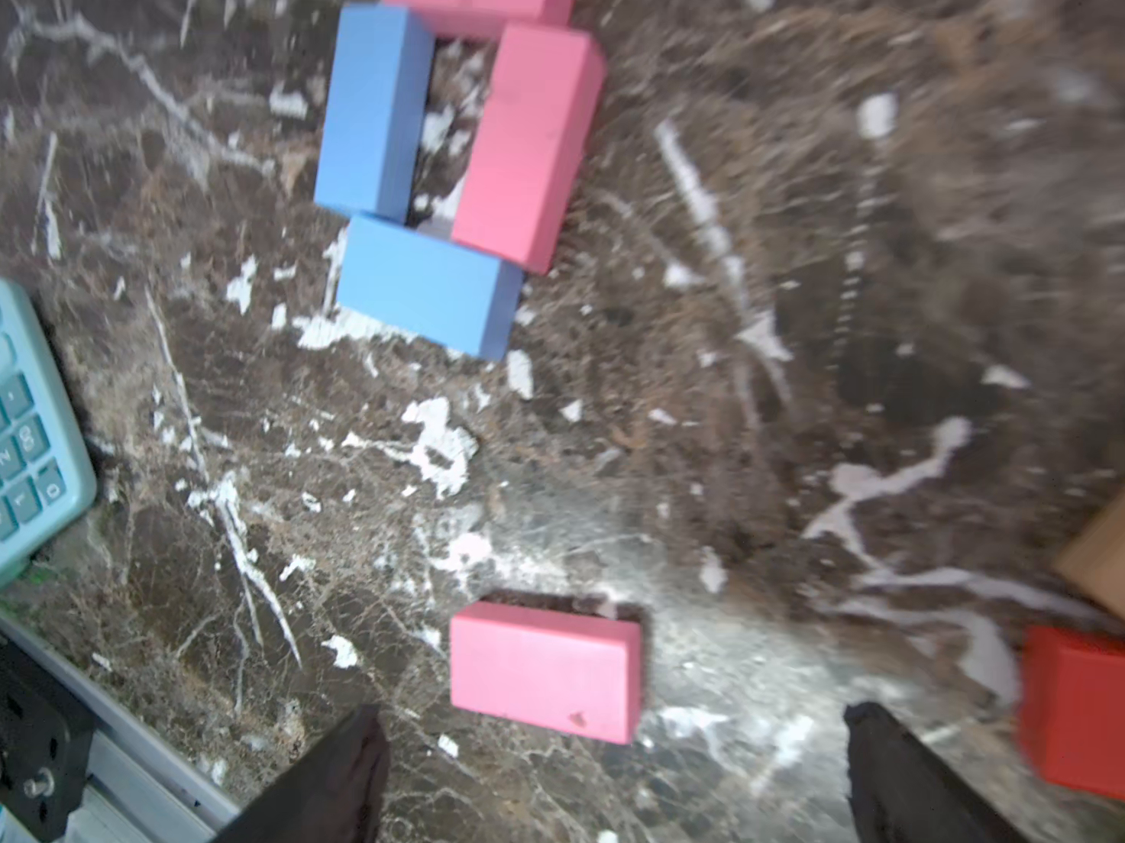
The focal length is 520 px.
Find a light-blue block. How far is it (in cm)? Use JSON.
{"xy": [386, 44], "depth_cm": 16.4}
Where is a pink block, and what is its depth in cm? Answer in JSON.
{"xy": [544, 667], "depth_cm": 15.6}
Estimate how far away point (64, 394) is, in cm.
24.7
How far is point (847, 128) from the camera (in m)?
0.135
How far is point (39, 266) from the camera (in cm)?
25.8
